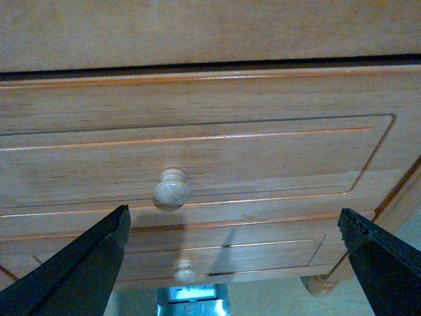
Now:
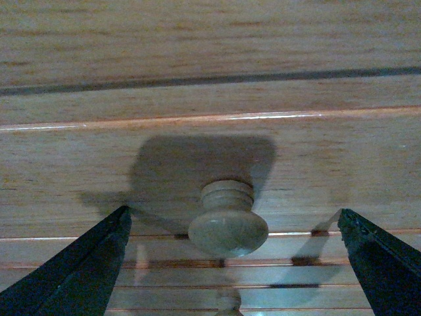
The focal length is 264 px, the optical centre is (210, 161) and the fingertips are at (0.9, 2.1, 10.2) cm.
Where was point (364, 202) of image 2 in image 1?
[242, 180]
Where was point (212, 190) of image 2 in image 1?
[165, 173]
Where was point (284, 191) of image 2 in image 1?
[200, 174]
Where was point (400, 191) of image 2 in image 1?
[257, 173]
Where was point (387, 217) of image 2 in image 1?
[258, 189]
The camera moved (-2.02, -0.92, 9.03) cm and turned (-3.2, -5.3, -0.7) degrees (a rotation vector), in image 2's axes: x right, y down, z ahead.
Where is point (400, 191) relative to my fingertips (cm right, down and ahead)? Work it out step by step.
In image 1: (257, 173)
Lens distortion: small
Without the rotation = (257, 173) rotated by (3.2, 5.3, 0.7) degrees = (283, 159)
Disparity in x = 283 − 400 = -117 px
Pixels from centre = 283 − 210 = 73 px
Depth = (focal length × move right − pixels from centre × move ahead) / disparity = (264 × (-2.02) − 73 × 9.03) / (-117) = (-533.28 − 659.19) / (-117) = -1192.47 / (-117) = 10.2 cm
Right of the camera ≈ 7.5 cm
Down from the camera ≈ 1.2 cm
From the fingertips = (right, down, depth) − fingertips = (7.5, 1.2, 10.2) − (0.9, 2.1, 10.2) = (6.6, -0.9, 0.0) cm
Would closing now pinch that exact spot? no
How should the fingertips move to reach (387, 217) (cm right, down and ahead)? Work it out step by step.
In image 1: (258, 189)
Lens distortion: small
Without the rotation = (258, 189) rotated by (3.2, 5.3, 0.7) degrees = (283, 175)
Disparity in x = 283 − 387 = -104 px
Pixels from centre = 283 − 210 = 73 px
Depth = (focal length × move right − pixels from centre × move ahead) / disparity = (264 × (-2.02) − 73 × 9.03) / (-104) = (-533.28 − 659.19) / (-104) = -1192.47 / (-104) = 11.5 cm
Right of the camera ≈ 7.9 cm
Down from the camera ≈ 2.4 cm
From the fingertips = (right, down, depth) − fingertips = (7.9, 2.4, 11.5) − (0.9, 2.1, 10.2) = (7.0, 0.3, 1.3) cm
Would closing now pinch that exact spot? no
